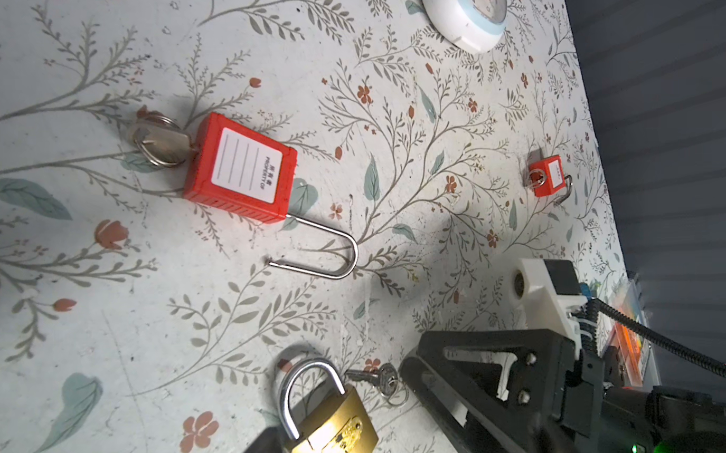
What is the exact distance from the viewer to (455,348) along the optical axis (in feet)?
0.666

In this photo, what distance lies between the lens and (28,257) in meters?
0.154

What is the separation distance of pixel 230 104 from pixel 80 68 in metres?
0.061

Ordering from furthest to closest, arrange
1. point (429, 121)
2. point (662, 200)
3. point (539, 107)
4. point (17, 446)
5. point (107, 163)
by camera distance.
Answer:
1. point (662, 200)
2. point (539, 107)
3. point (429, 121)
4. point (107, 163)
5. point (17, 446)

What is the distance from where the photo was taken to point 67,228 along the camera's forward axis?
162mm

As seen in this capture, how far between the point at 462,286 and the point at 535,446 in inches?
9.03

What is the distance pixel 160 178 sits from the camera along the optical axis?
185 mm

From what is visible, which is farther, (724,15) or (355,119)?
(724,15)

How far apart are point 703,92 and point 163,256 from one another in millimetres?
710

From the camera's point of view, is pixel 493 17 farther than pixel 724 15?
No

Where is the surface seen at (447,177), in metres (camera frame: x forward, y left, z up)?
(0.313, -0.077, 0.041)

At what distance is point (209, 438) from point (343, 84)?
8.38 inches

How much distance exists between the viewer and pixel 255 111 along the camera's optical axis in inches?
8.53

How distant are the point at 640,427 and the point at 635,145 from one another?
1.782 feet

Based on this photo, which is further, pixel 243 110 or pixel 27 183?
pixel 243 110

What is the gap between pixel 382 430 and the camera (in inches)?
9.43

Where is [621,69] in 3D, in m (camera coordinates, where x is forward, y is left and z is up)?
(0.555, -0.434, 0.246)

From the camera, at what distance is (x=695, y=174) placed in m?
0.518

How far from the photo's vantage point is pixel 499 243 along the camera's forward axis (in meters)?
0.351

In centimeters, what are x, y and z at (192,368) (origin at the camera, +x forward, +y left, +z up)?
(18.1, 8.0, -6.5)

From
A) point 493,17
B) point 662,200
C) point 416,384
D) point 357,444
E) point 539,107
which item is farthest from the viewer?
point 662,200

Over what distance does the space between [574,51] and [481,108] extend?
1.055ft

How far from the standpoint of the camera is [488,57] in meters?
0.378
